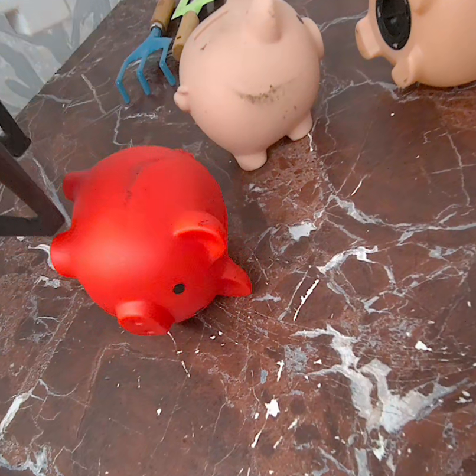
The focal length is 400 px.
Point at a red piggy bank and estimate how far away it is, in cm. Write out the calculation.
Pixel: (143, 246)
Endpoints: (105, 158), (179, 321)
Apparent size = √((179 - 105)² + (321 - 158)²) = 179 px
True size ≈ 10.9 cm
Depth = focal length · true size / apparent size = 400 · 10.9 / 179 = 24.4 cm
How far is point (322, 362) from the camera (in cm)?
24.8
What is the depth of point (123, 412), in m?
0.283
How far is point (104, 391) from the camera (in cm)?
29.8
